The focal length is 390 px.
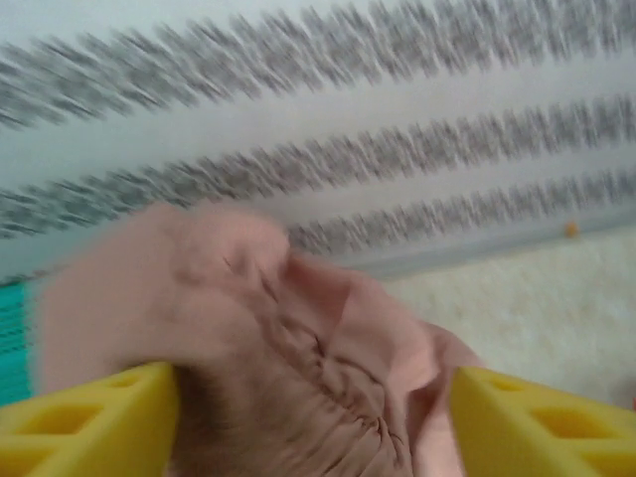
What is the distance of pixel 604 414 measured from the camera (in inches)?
2.67

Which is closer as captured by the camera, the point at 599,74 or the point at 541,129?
the point at 599,74

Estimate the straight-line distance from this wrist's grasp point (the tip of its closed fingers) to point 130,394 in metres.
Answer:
0.041

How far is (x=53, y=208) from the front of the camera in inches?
16.67

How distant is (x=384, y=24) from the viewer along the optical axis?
346 mm

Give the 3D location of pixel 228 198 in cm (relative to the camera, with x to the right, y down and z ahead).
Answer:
(-9.9, -5.2, 46.5)

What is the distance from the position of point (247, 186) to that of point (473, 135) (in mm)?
277

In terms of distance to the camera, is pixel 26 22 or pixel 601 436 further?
pixel 26 22

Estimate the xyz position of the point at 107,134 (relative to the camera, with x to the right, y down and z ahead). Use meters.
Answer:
(-0.195, -0.103, 0.371)

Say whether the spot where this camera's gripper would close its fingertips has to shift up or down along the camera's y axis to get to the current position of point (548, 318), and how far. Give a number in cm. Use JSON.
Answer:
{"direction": "down", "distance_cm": 7.5}

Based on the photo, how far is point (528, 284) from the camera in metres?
0.587

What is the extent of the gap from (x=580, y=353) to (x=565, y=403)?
55.9 cm

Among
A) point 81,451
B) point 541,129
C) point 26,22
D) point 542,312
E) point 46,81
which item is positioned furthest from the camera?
point 542,312

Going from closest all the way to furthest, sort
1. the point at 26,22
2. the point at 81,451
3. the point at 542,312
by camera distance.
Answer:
the point at 81,451 → the point at 26,22 → the point at 542,312

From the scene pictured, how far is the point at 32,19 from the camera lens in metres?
0.290

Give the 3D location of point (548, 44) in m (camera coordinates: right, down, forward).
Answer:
(0.242, -0.202, 0.394)

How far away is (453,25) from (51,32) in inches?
13.42

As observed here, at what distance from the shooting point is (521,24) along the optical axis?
0.372m

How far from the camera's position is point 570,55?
16.11 inches

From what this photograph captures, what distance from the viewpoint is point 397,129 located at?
441mm

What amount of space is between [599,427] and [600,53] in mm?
495

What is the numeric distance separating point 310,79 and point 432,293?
1.182 feet

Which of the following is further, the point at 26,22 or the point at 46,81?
the point at 46,81

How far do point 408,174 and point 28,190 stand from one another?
0.429 metres

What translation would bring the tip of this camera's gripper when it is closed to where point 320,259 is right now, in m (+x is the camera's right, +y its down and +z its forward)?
(0.013, -0.007, 0.502)

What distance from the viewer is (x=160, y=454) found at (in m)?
0.085

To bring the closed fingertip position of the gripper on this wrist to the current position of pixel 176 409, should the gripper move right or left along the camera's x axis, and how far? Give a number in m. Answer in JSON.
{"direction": "left", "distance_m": 0.034}
